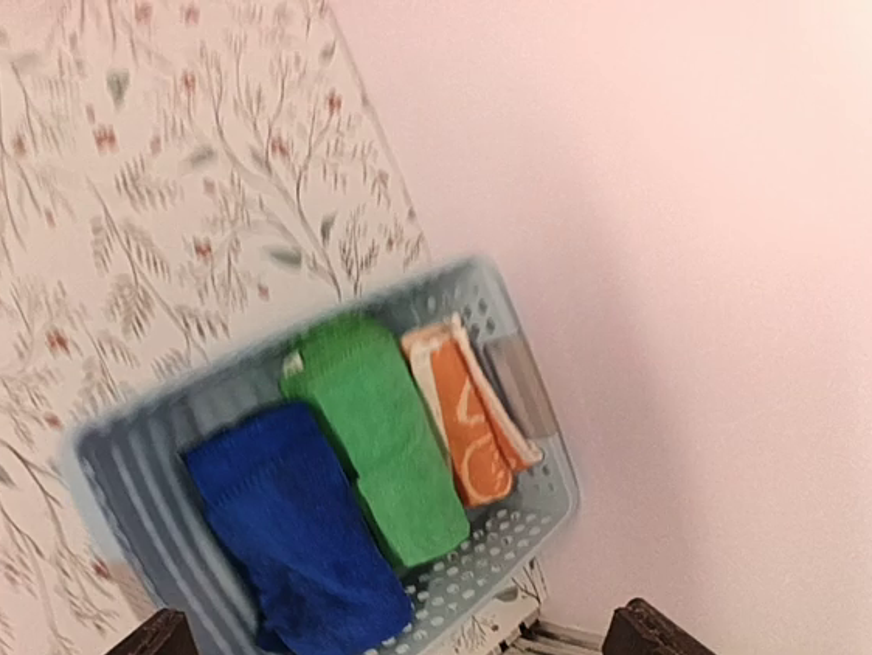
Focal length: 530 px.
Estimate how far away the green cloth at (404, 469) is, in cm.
33.2
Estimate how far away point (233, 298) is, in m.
0.34
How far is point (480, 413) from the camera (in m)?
0.35
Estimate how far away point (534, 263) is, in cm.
36.4
